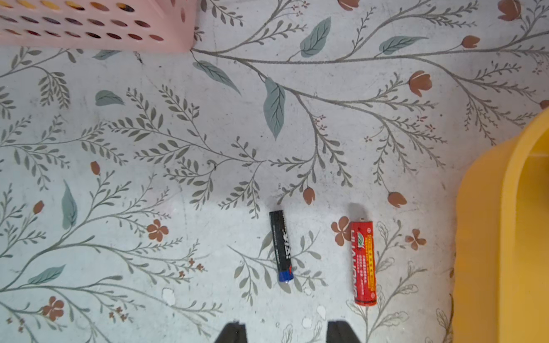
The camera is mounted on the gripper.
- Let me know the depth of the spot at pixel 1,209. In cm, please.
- 22.2 centimetres.
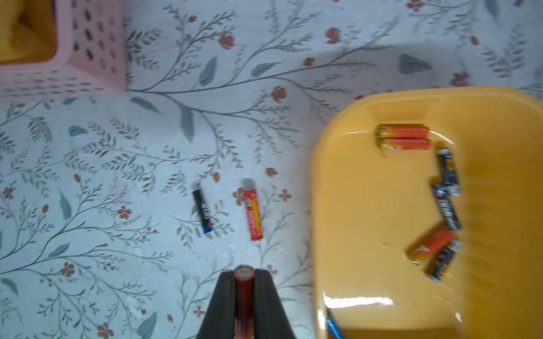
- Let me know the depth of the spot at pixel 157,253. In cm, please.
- 21.1 centimetres.
